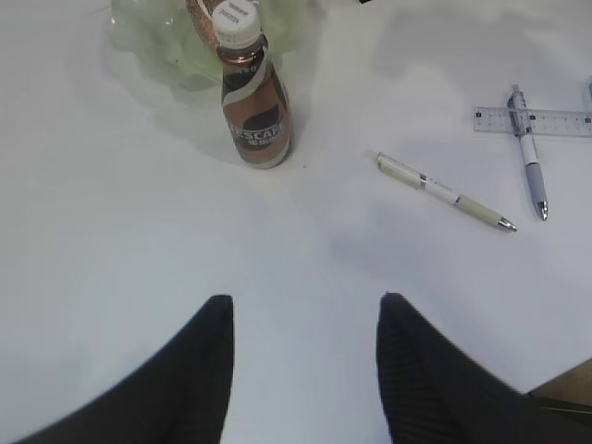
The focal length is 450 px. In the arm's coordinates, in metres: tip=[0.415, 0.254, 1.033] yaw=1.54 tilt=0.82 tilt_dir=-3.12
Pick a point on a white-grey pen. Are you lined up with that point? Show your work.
White-grey pen: pixel (521, 120)
Going straight down, the gripper lands at: (319, 395)
Offset right in the image ≈ 0.196 m
Offset up in the image ≈ 0.243 m
Image right, in the arm's axes = (cos(yaw), sin(yaw)) = (cos(1.54), sin(1.54)) = (0.031, 1.000)
Image up, in the arm's axes = (-sin(yaw), cos(yaw)) = (-1.000, 0.031)
Move = offset right × image right + offset up × image up = 0.196 × (0.031, 1.000) + 0.243 × (-1.000, 0.031) = (-0.237, 0.204) m
Target = tip + move = (0.415, 0.254) + (-0.237, 0.204) = (0.178, 0.458) m
Distance to move = √((-0.237)² + 0.204²) = 0.313 m
Lined up (within 0.02 m)? 0.313 ≥ 0.02, so no
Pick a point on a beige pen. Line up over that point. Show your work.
Beige pen: pixel (400, 171)
Going straight down, the gripper lands at: (319, 395)
Offset right in the image ≈ 0.078 m
Offset up in the image ≈ 0.192 m
Image right, in the arm's axes = (cos(yaw), sin(yaw)) = (cos(1.54), sin(1.54)) = (0.031, 1.000)
Image up, in the arm's axes = (-sin(yaw), cos(yaw)) = (-1.000, 0.031)
Move = offset right × image right + offset up × image up = 0.078 × (0.031, 1.000) + 0.192 × (-1.000, 0.031) = (-0.190, 0.084) m
Target = tip + move = (0.415, 0.254) + (-0.190, 0.084) = (0.225, 0.338) m
Distance to move = √((-0.190)² + 0.084²) = 0.208 m
Lined up already (within 0.02 m)? 0.208 ≥ 0.02, so no
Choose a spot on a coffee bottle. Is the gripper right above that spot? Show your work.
Coffee bottle: pixel (255, 105)
Going straight down, the gripper lands at: (319, 395)
Offset right in the image ≈ -0.046 m
Offset up in the image ≈ 0.207 m
Image right, in the arm's axes = (cos(yaw), sin(yaw)) = (cos(1.54), sin(1.54)) = (0.031, 1.000)
Image up, in the arm's axes = (-sin(yaw), cos(yaw)) = (-1.000, 0.031)
Move = offset right × image right + offset up × image up = -0.046 × (0.031, 1.000) + 0.207 × (-1.000, 0.031) = (-0.208, -0.040) m
Target = tip + move = (0.415, 0.254) + (-0.208, -0.040) = (0.207, 0.214) m
Distance to move = √((-0.208)² + (-0.040)²) = 0.212 m
Lined up (within 0.02 m)? 0.212 ≥ 0.02, so no
